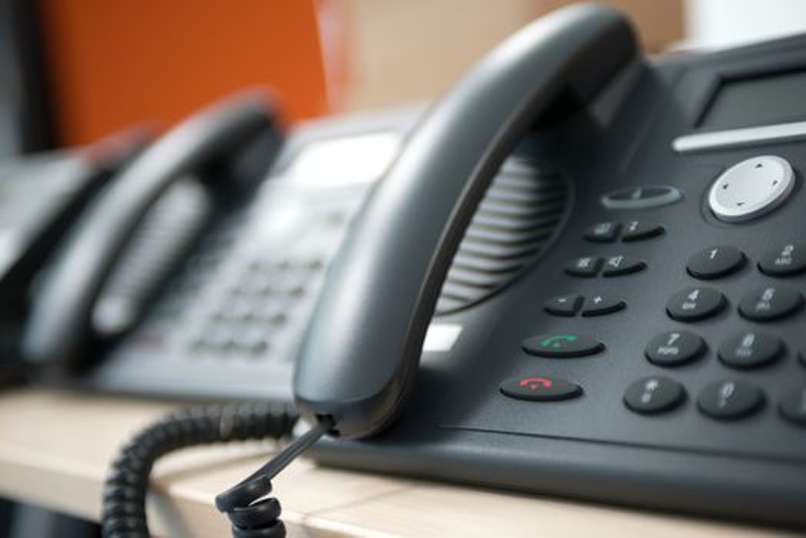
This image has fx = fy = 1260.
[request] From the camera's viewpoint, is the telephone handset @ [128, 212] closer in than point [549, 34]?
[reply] No
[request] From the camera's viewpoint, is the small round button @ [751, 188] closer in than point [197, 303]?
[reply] Yes
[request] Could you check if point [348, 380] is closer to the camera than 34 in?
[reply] Yes
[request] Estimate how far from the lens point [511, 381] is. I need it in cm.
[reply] Looks like 39 cm.
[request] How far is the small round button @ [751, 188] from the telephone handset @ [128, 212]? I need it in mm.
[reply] About 357 mm, straight-line.
